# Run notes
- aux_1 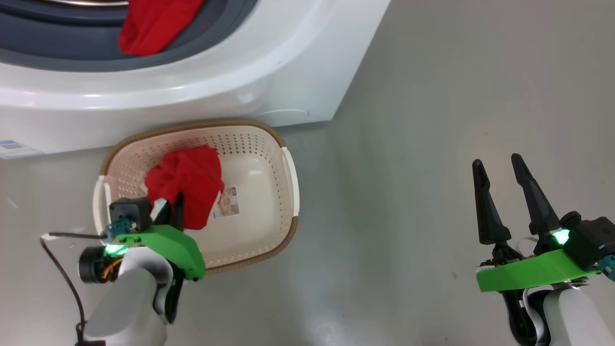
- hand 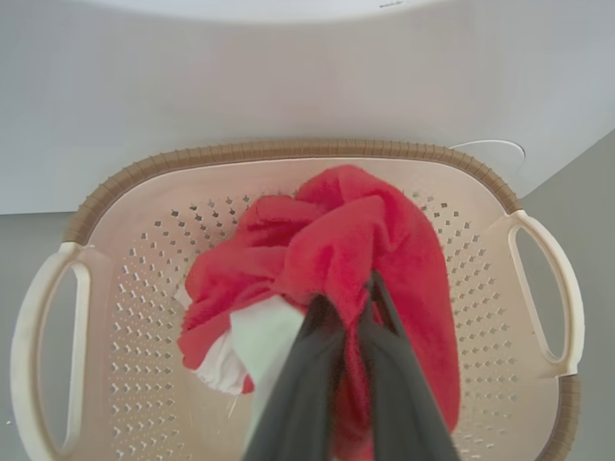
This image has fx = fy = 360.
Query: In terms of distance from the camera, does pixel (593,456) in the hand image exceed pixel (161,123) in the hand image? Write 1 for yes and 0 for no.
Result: 1
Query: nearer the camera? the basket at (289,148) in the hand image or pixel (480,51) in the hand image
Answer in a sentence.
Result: Pixel (480,51) in the hand image is in front.
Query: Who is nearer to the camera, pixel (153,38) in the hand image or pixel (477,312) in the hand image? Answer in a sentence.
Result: It's pixel (153,38) in the hand image.
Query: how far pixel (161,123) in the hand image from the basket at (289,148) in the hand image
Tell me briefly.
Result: ~8.4 cm
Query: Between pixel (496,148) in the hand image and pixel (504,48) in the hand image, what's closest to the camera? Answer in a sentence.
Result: Pixel (504,48) in the hand image is nearer.
